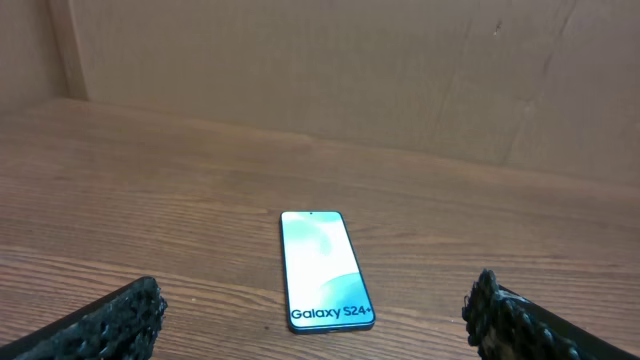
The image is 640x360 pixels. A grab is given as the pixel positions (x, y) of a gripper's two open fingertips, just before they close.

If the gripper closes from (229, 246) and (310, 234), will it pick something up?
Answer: No

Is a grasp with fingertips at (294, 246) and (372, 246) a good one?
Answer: No

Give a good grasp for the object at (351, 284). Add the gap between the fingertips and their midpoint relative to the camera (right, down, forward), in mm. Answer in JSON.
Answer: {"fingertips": [[275, 256], [361, 259]], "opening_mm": 90, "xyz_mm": [-2, 81, 340]}

